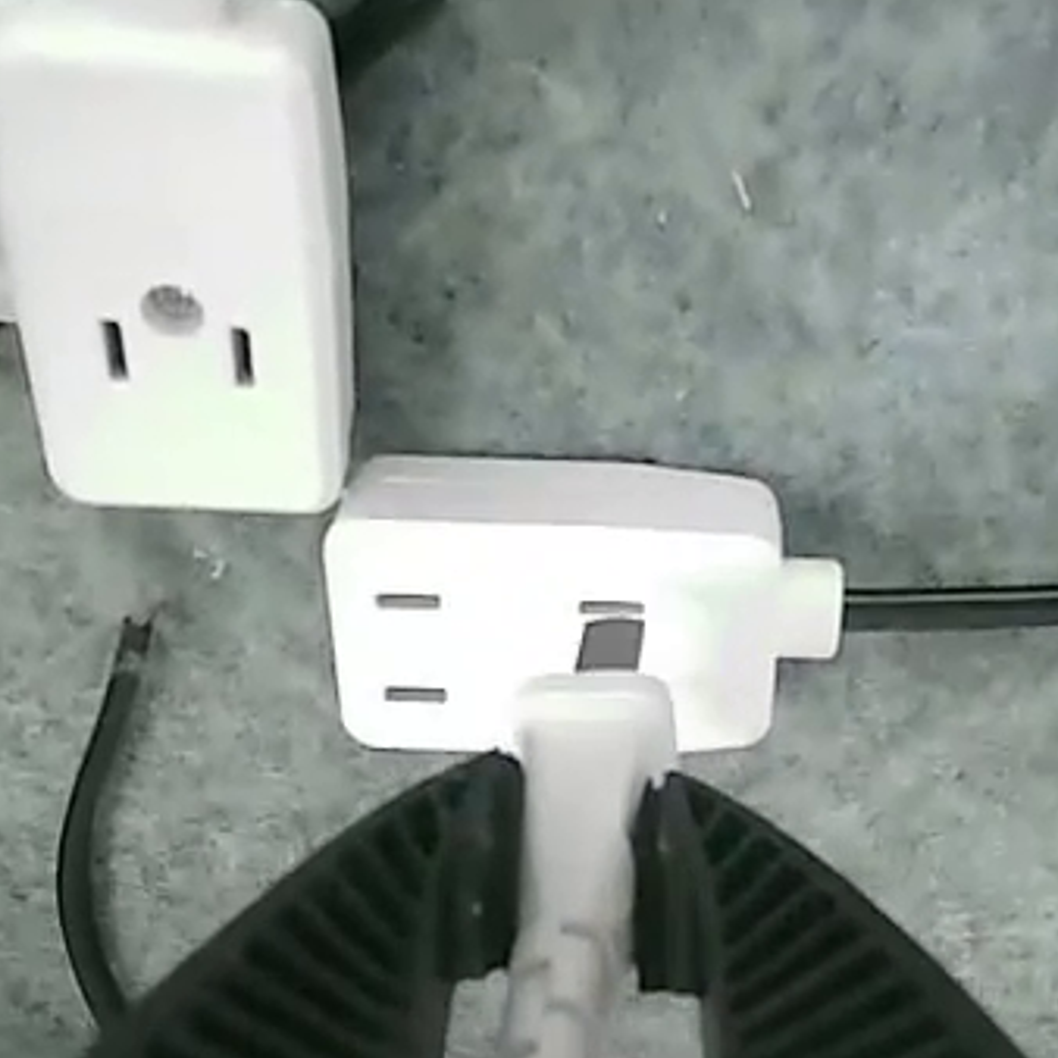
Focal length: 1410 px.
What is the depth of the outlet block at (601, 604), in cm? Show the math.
True size ≈ 5.7 cm
Opposite edges: (327, 604), (843, 604)
Apparent size = 843 - 327 = 516 px
Distance = focal length · true size / apparent size = 1410 · 5.7 / 516 = 15.6 cm
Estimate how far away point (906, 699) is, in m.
0.177
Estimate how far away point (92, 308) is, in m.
0.134
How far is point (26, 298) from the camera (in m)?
0.134
